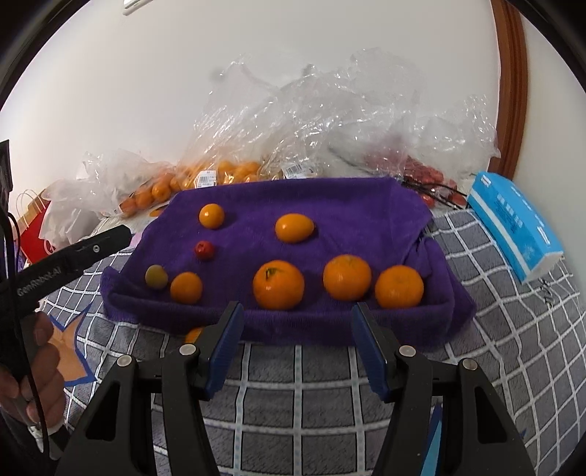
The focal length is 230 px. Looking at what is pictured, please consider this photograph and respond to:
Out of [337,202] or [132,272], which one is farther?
[337,202]

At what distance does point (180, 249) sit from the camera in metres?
0.261

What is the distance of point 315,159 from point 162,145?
0.360 metres

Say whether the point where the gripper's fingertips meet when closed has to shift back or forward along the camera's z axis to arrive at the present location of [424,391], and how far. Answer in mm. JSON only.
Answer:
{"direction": "back", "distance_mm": 78}

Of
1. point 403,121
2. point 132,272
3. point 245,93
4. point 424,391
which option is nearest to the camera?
point 424,391

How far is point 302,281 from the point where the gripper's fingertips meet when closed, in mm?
56

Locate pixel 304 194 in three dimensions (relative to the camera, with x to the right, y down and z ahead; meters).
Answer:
(0.010, -0.074, 0.301)

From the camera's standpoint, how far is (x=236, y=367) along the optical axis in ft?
0.526

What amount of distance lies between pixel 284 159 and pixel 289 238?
0.148 meters

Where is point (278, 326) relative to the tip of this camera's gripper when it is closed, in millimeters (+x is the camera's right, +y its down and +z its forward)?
(-15, 19, 26)

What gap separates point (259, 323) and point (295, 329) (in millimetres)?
27

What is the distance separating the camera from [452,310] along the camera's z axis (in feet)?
0.452

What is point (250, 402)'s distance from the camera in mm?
137

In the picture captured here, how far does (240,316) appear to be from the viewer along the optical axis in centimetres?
10.3

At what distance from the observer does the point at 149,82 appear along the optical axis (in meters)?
0.300

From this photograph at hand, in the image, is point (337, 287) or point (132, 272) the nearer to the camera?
point (337, 287)

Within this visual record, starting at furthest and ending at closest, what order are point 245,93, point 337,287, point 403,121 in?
point 245,93, point 403,121, point 337,287

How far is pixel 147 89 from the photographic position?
309mm

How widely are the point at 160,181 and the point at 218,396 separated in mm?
414

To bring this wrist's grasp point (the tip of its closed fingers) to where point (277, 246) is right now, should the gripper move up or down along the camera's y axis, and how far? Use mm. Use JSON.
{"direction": "up", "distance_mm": 39}

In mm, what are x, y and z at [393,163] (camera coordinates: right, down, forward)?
(135, -120, 282)

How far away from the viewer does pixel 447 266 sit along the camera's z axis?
174 mm

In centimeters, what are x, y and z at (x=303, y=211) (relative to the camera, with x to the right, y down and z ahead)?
(0.9, -5.0, 29.5)

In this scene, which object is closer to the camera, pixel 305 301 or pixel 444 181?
pixel 305 301

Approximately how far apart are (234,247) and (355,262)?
14.2cm

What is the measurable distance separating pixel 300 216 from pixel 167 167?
35.2 centimetres

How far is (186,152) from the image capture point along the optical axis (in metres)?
0.355
